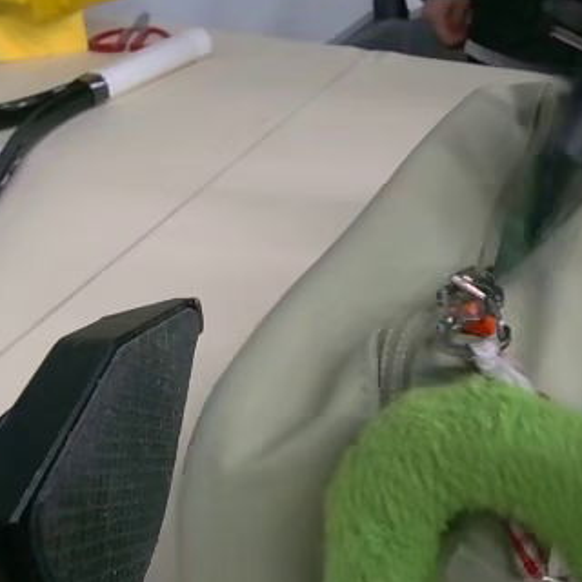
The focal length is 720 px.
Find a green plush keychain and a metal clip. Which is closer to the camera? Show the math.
Green plush keychain: pixel (481, 444), depth ≈ 10.9 cm
Metal clip: pixel (470, 299), depth ≈ 13.5 cm
Compare the depths: 10.9 < 13.5
Closer: green plush keychain
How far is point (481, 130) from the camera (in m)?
0.22
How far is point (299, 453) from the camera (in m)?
0.14
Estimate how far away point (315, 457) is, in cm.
13.5
